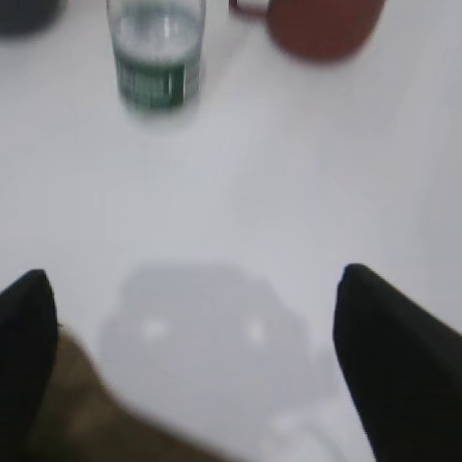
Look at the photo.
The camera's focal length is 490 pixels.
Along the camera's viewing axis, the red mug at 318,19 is 341 millimetres out.
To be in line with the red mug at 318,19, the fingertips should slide 87 millimetres to the right.
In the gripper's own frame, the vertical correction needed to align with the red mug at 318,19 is 47 millimetres up.
